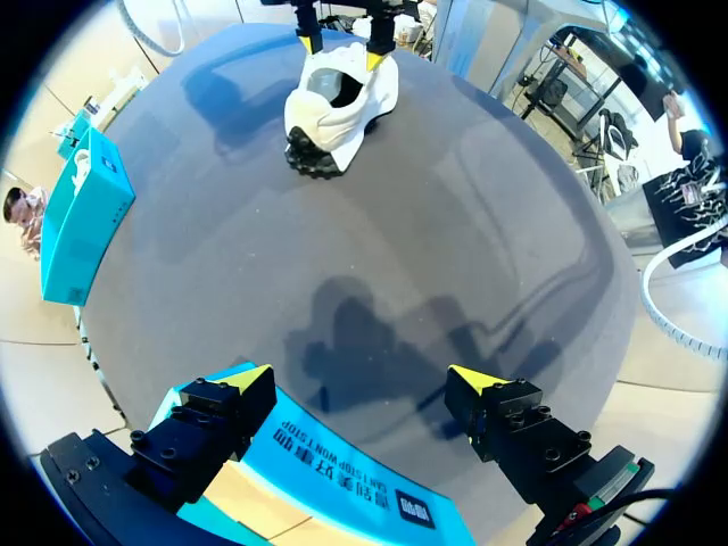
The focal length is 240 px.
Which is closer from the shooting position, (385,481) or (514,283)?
(385,481)

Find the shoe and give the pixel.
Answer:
(334, 102)

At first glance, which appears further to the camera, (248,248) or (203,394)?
(248,248)

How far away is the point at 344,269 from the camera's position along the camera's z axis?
0.280 meters

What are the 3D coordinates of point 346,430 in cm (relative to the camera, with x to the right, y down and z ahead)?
(-1.9, 18.4, 24.9)

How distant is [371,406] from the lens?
0.255 metres

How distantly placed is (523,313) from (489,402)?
0.893ft

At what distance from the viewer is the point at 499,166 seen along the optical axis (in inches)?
12.20

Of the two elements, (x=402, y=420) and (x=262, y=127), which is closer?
(x=402, y=420)

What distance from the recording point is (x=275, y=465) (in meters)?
0.134

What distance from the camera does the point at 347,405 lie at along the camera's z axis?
0.255 m

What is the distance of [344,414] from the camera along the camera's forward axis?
0.253 metres

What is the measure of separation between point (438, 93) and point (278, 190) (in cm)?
34.3

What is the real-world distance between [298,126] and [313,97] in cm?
4.1

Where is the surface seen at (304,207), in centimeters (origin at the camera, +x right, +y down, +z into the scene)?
(-7.3, -9.0, 29.2)

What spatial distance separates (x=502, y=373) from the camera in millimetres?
262

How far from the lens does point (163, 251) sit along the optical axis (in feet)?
0.919

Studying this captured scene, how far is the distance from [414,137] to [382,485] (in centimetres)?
46.4
